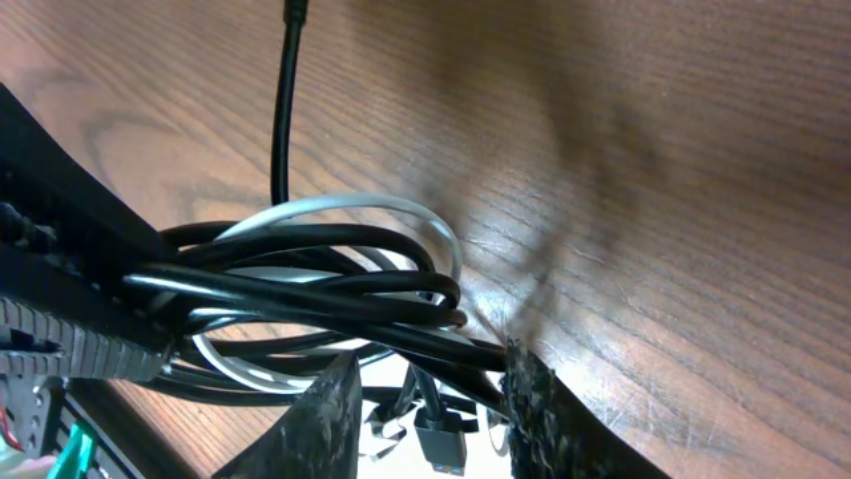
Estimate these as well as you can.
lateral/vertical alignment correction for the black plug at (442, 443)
Right: 0.6 centimetres, then down: 3.9 centimetres
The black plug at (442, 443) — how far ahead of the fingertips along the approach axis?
2.0 centimetres
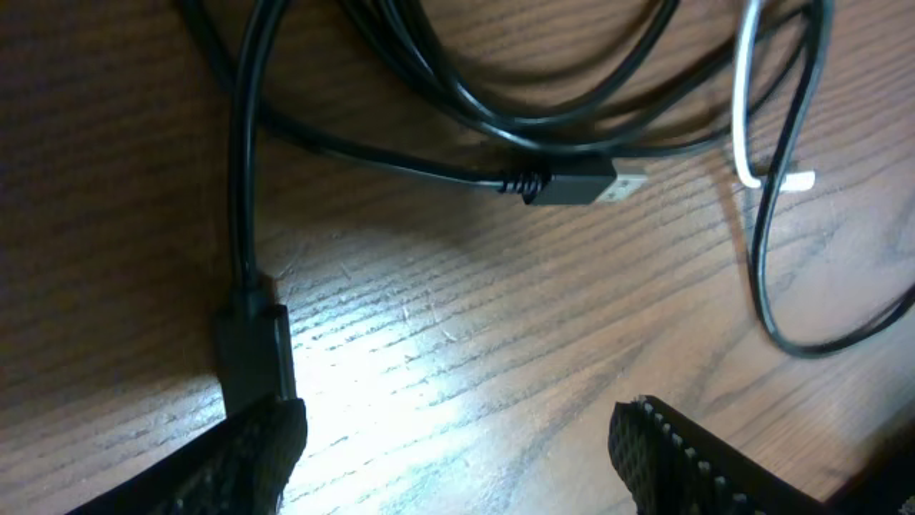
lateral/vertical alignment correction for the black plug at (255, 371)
Left: 4.6 centimetres, then up: 0.3 centimetres
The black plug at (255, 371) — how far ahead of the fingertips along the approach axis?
1.2 centimetres
